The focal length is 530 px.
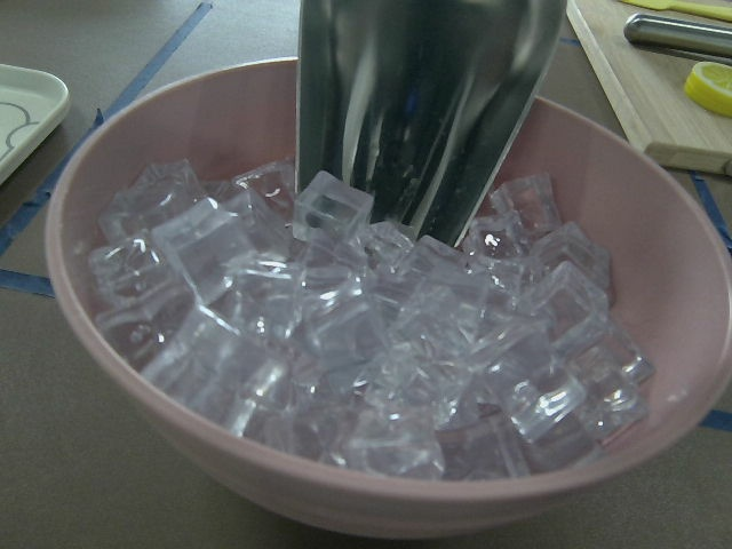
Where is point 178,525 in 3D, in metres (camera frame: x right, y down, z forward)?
(-0.064, 0.085, 0.182)

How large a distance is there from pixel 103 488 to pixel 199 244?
94 millimetres

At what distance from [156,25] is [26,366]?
312mm

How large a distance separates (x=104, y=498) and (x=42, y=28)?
0.366 m

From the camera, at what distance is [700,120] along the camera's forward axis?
40.1 cm

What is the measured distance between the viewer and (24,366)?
0.213m

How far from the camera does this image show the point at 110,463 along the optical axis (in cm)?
19.3

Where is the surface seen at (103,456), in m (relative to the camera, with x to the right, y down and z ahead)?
(-0.096, 0.066, 0.194)

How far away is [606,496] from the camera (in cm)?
21.0

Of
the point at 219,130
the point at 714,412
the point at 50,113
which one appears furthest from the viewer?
the point at 50,113

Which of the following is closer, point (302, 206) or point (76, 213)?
point (76, 213)

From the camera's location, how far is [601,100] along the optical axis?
1.427 ft

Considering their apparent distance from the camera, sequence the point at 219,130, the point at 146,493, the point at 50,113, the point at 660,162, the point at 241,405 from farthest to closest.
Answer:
the point at 660,162
the point at 50,113
the point at 219,130
the point at 146,493
the point at 241,405

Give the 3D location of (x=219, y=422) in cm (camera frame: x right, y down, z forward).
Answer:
(-4.0, 3.9, 14.4)

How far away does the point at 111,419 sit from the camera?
0.668 ft

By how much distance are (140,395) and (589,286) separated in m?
0.151

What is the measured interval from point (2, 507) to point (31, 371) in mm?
54

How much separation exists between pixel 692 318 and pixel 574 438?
0.185 feet

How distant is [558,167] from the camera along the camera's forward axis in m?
0.222

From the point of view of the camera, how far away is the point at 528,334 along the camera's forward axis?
0.174 metres

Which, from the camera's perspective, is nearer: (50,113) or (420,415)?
(420,415)

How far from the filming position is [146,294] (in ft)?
0.529

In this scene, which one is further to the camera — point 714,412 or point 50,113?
point 50,113
